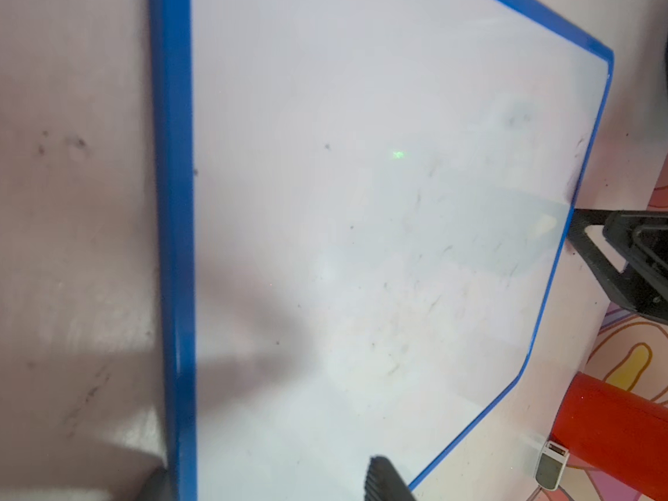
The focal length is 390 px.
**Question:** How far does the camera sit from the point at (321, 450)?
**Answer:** 13.8 centimetres

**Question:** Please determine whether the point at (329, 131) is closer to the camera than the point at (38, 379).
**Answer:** no

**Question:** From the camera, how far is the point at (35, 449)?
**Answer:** 6.1 centimetres

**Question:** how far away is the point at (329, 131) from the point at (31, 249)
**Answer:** 6.9 centimetres

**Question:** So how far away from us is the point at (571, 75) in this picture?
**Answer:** 22.3 centimetres

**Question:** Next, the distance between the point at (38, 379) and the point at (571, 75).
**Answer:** 25.3 centimetres

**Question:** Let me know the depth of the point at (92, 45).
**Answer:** 5.5 centimetres

